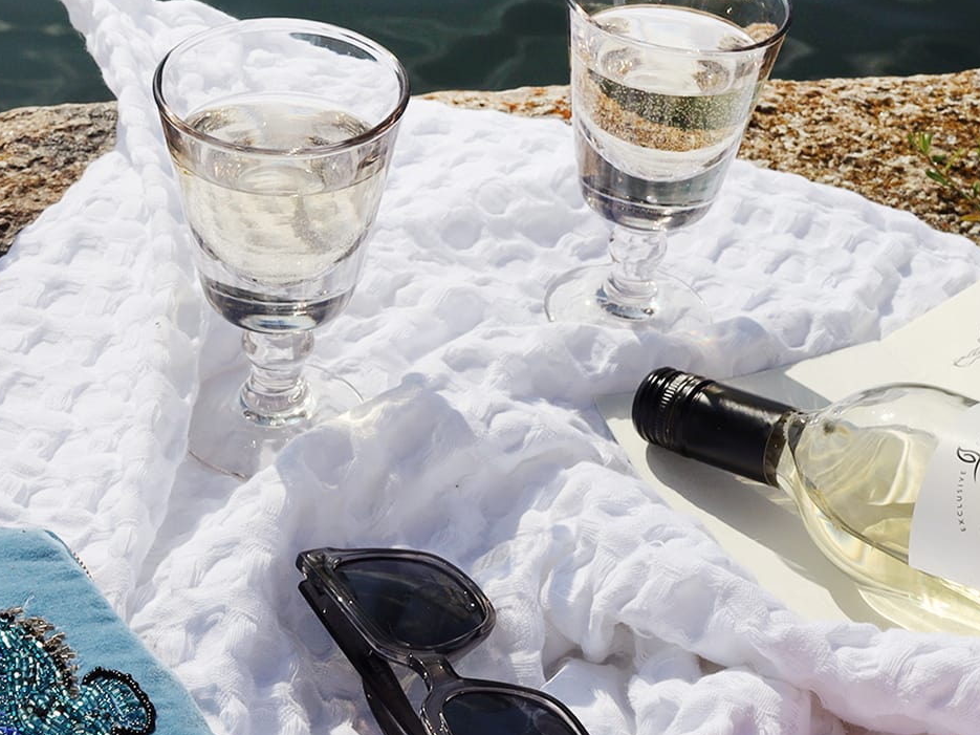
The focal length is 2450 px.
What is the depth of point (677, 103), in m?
0.939
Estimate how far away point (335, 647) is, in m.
0.847
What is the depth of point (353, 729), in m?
0.819
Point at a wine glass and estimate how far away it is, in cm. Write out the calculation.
Position in the image: (276, 207)
Endpoints: (246, 475), (288, 18)
Apparent span = √((288 − 246)² + (475 − 18)²) = 459 px
Real span ≈ 16.6 cm
Depth = focal length × real span ÷ apparent span = 2450 × 16.6 ÷ 459 = 88.6 cm
